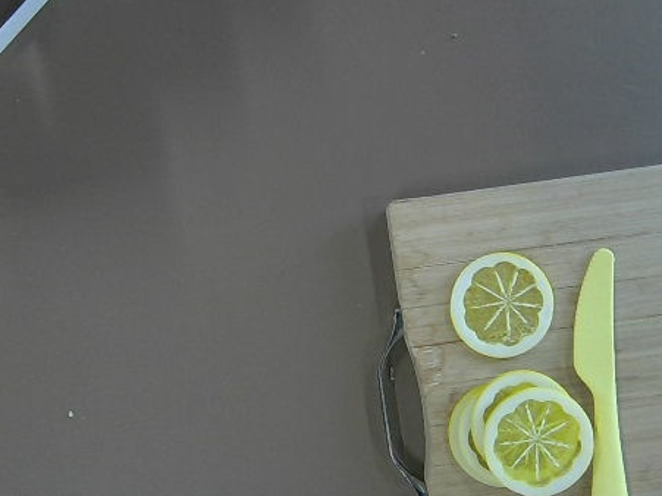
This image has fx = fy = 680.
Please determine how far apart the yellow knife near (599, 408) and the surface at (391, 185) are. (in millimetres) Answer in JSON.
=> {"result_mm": 172}
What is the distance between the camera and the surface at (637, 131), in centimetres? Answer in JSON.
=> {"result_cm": 41.0}
